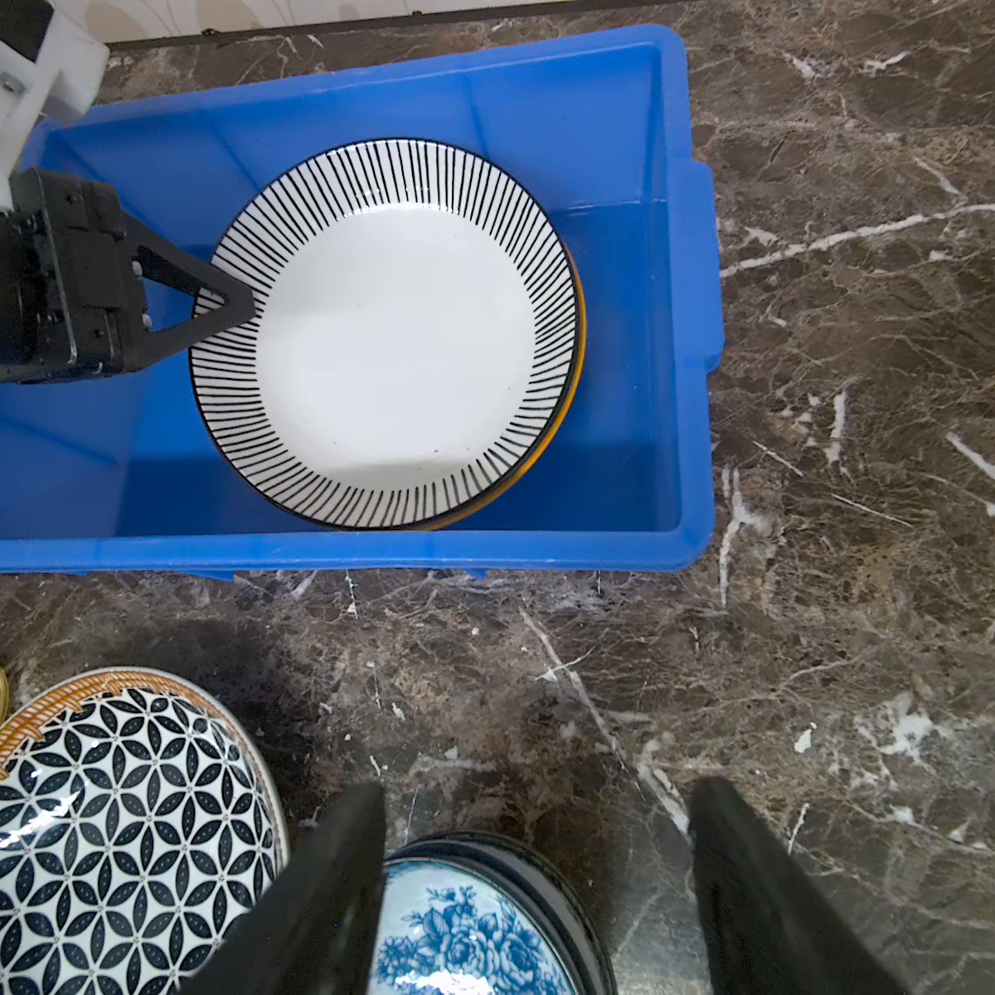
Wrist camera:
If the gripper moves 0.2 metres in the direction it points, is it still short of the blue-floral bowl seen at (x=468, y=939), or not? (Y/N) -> N
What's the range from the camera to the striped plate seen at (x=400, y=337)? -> 0.326 metres
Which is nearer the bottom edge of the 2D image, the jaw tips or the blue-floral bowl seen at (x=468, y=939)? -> The blue-floral bowl seen at (x=468, y=939)
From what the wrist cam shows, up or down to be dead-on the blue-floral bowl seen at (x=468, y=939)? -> Down
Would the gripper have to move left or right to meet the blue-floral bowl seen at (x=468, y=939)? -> Left
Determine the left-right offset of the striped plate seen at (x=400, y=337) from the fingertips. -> Left 0.078 metres
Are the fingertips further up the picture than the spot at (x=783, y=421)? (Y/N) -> N
